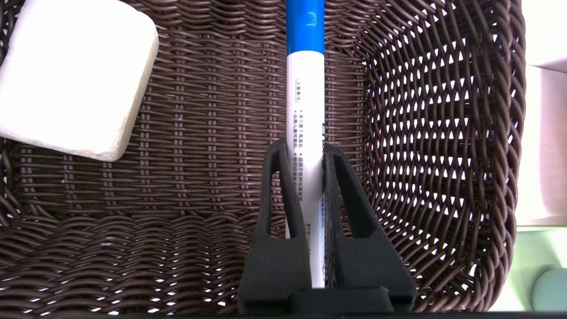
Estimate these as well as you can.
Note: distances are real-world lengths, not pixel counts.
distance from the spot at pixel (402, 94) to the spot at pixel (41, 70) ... 9 inches
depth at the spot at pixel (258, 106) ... 8 inches
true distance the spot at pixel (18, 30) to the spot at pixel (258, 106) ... 5 inches
